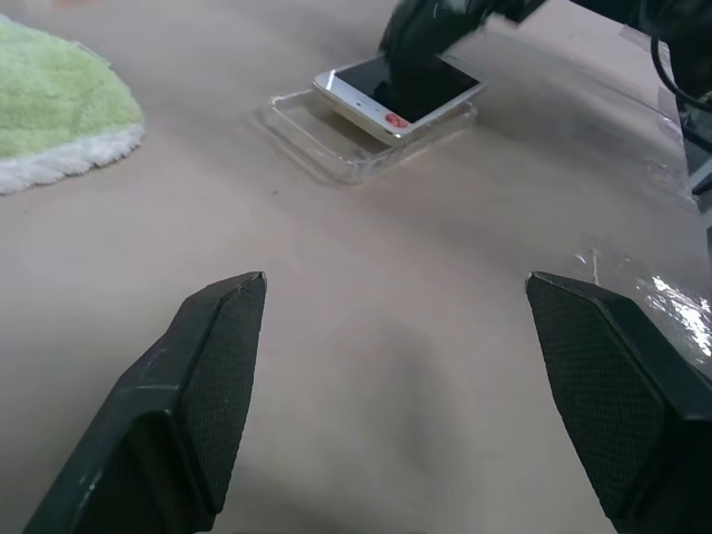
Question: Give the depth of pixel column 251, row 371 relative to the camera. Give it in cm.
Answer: 9.2 cm

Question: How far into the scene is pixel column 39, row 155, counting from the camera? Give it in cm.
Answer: 14.6 cm

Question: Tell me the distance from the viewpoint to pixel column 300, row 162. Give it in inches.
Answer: 7.5 in

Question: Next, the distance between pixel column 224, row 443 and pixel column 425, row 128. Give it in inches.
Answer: 7.2 in

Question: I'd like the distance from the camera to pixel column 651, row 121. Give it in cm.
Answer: 32.4 cm

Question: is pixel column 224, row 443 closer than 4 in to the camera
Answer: yes

